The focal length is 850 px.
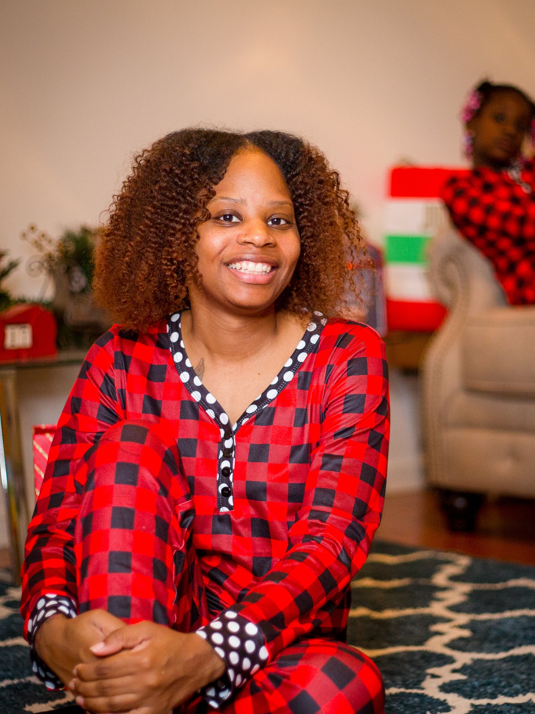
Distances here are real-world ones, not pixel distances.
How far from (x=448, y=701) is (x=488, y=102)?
6.95 ft

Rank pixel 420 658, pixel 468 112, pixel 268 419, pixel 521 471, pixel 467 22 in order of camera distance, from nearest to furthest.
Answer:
pixel 268 419, pixel 420 658, pixel 521 471, pixel 468 112, pixel 467 22

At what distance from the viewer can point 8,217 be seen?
2.41 meters

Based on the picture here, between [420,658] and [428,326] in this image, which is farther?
[428,326]

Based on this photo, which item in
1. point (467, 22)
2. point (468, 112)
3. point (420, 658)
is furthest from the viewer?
point (467, 22)

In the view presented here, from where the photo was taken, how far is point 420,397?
3064 millimetres

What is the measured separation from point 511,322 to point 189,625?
1.60 m

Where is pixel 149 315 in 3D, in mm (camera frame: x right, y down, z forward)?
(-170, -60, 1217)

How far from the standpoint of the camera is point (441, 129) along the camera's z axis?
341cm

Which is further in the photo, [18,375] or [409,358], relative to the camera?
[409,358]

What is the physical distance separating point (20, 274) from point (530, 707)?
5.88 ft

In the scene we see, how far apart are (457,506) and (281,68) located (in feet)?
5.20

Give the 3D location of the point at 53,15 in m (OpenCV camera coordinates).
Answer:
(-0.61, -0.98, 2.44)

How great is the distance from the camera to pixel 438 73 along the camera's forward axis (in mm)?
3386

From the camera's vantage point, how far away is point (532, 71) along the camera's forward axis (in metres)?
3.73

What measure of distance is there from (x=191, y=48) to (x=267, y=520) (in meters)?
2.03

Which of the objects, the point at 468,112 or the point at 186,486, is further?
the point at 468,112

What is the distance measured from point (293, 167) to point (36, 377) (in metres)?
1.50

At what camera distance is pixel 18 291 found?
8.10ft

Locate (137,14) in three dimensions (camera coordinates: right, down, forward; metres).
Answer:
(-0.40, -1.05, 2.61)

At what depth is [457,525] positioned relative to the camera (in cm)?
256

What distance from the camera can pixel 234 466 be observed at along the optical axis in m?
1.11

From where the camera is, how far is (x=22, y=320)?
7.02 ft
